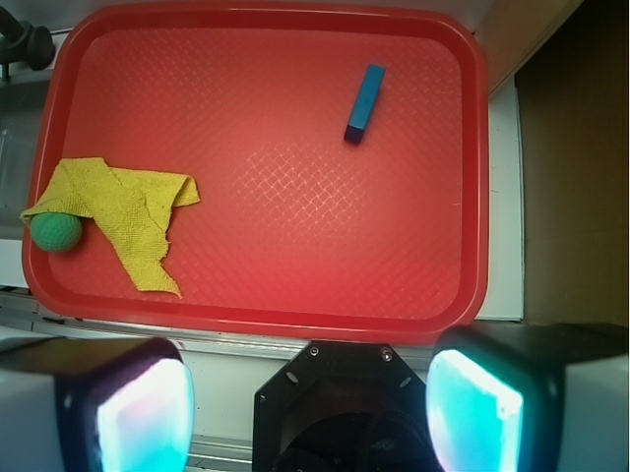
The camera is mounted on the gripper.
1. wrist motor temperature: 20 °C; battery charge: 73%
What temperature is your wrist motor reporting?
20 °C
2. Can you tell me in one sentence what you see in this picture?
A red tray holds a yellow cloth, a green textured ball partly under the cloth, and a small blue block, with parts of a gripper at the bottom edge.
3. Which has more distance from the camera: the point at (342, 32) or the point at (590, 124)?
point at (342, 32)
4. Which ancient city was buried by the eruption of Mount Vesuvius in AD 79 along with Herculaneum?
Pompeii
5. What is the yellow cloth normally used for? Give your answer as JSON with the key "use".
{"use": "wiping and cleaning surfaces"}
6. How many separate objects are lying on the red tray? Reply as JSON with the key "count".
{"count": 3}
